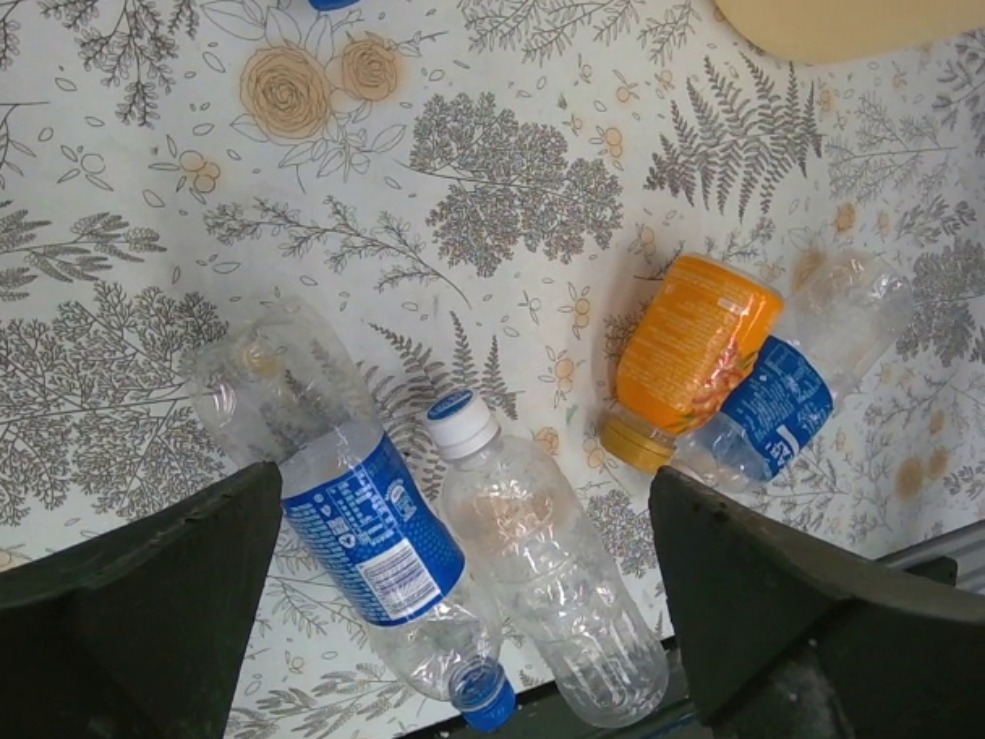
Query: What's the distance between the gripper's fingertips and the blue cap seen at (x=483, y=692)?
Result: Right now, the blue cap seen at (x=483, y=692) is 21.0 cm from the gripper tips.
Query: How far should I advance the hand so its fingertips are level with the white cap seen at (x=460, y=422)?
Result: To be level with the white cap seen at (x=460, y=422), the gripper must still advance 9.5 cm.
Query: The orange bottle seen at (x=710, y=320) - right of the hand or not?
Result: yes
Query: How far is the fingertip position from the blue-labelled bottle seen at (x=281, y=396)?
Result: Distance from the claw tips to the blue-labelled bottle seen at (x=281, y=396) is estimated at 16.9 cm.
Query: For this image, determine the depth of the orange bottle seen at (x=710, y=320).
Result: Measured from the camera, the orange bottle seen at (x=710, y=320) is 32.1 cm away.
